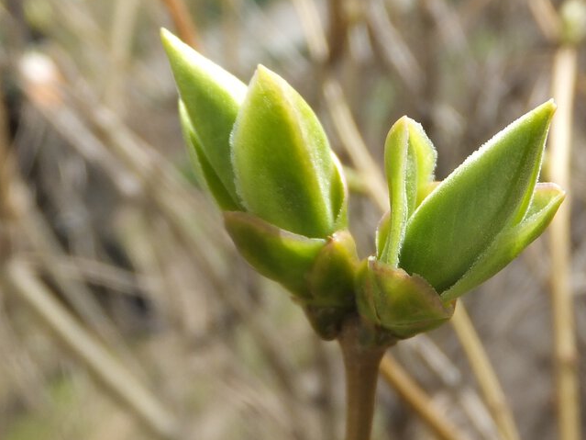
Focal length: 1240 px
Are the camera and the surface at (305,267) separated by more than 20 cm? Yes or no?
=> no
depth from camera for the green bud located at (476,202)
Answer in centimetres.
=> The depth at the green bud located at (476,202) is 10.5 cm.
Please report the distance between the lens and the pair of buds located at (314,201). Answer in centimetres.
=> The range from the camera to the pair of buds located at (314,201) is 10.7 cm.
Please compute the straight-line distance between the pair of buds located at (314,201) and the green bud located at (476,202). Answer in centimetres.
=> The straight-line distance between the pair of buds located at (314,201) and the green bud located at (476,202) is 1.4 cm.
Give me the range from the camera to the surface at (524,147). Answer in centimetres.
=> The depth of the surface at (524,147) is 10.4 cm.
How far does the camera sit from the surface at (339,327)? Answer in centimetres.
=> Along the camera's viewing axis, the surface at (339,327) is 11.0 cm out.
